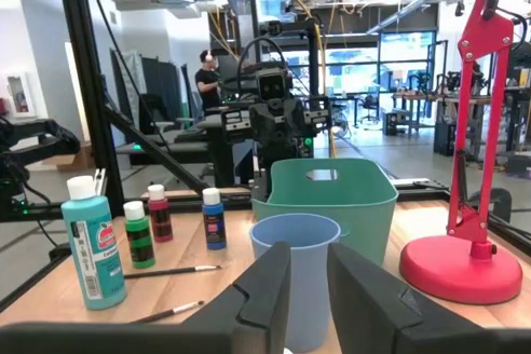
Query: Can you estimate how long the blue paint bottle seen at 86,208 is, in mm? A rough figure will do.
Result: At full length, the blue paint bottle seen at 86,208 measures close to 162 millimeters.
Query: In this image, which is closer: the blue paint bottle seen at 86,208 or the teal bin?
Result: Between the blue paint bottle seen at 86,208 and the teal bin, the one that comes first in depth is the blue paint bottle.
